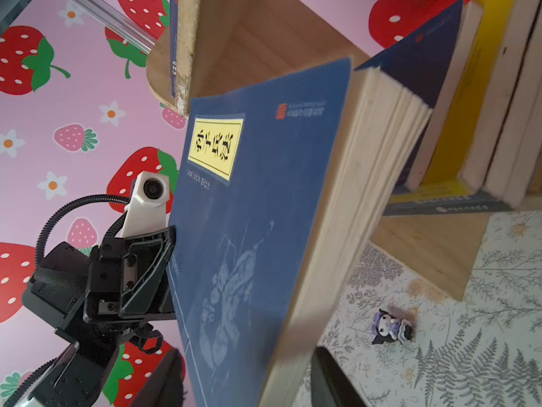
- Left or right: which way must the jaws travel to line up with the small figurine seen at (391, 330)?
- Right.
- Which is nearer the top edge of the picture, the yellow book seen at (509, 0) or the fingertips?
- The yellow book seen at (509, 0).
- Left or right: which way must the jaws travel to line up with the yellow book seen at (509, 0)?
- Right.
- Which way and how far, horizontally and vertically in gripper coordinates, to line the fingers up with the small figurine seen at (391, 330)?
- Right by 21.2 cm, then down by 27.5 cm.
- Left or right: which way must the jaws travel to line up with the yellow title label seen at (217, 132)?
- Left.
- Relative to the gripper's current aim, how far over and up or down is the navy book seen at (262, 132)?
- Right by 0.8 cm, then up by 5.1 cm.
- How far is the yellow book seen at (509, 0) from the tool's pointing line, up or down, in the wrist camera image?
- Up by 10.2 cm.
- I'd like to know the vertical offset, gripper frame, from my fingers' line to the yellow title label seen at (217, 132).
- Up by 3.4 cm.
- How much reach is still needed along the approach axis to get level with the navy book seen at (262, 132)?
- 6.5 cm.
